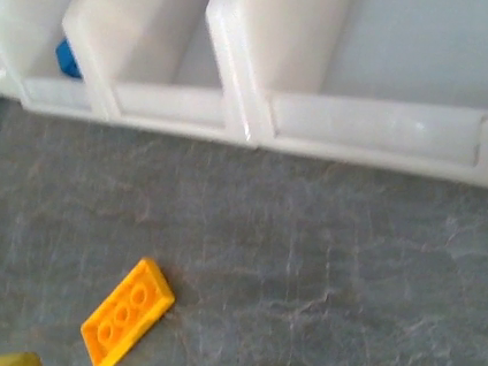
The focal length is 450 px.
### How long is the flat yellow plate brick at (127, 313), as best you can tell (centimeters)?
6.7 centimeters

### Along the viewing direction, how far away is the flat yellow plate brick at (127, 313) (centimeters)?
27.0 centimeters

